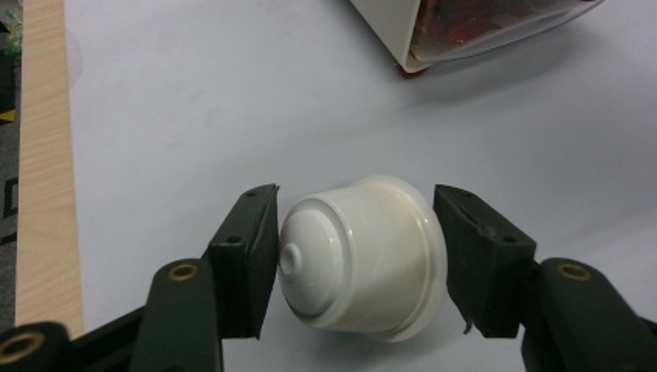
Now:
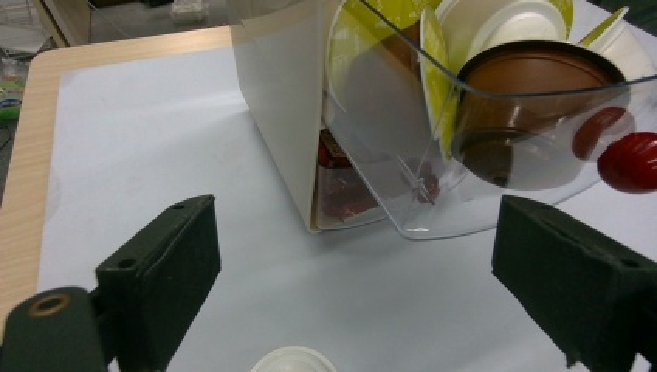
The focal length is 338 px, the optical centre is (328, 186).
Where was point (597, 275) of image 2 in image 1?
on the gripper
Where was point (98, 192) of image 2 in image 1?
[125, 53]
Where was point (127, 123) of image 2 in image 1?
out of view
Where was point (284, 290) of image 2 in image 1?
[374, 148]
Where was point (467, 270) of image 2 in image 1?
[622, 116]
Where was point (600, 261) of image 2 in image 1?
on the gripper
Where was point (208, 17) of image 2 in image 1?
out of view
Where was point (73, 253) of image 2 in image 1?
[107, 119]
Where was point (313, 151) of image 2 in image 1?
out of view
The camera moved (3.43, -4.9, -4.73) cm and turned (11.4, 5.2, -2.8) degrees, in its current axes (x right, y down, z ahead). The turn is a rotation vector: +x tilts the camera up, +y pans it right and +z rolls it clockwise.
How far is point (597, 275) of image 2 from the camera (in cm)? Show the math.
In image 1: it moves with the camera, so can't triangulate
Estimated depth ≈ 6.4 cm
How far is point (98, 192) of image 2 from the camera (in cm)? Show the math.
In image 1: (125, 53)
Lens distortion: small
Without the rotation = (125, 53) rotated by (-11.4, -5.2, 2.8) degrees = (100, 110)
Shift in y = 110 - 192 = -82 px
Pixels from centre = 110 - 186 = -76 px
Depth = (focal length * move down - pixels from centre * move ahead) / shift = (338 * (-4.9) - (-76) * (-4.73)) / (-82) = (-1656.2 - 359.48) / (-82) = -2015.68 / (-82) = 24.6 cm
